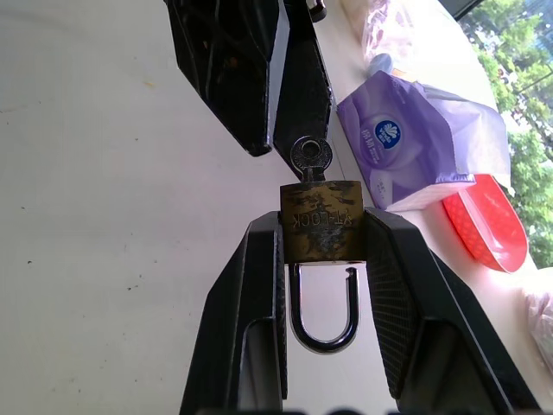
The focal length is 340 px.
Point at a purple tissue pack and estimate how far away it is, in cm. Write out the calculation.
Pixel: (400, 138)
Opposite edges: (357, 160), (444, 119)
Size in the image = sqrt((444 - 357)**2 + (160 - 119)**2) = 96 px
Real size ~ 9.3 cm
Depth = focal length * real size / size in the image = 340 * 9.3 / 96 = 32.9 cm
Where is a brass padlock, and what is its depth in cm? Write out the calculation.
Pixel: (321, 212)
Opposite edges: (320, 182), (324, 262)
Size in the image = sqrt((324 - 320)**2 + (262 - 182)**2) = 80 px
Real size ~ 2.3 cm
Depth = focal length * real size / size in the image = 340 * 2.3 / 80 = 9.8 cm
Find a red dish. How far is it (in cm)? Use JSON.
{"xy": [485, 220], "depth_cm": 49.0}
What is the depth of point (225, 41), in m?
0.083
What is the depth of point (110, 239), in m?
0.175
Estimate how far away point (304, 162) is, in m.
0.107
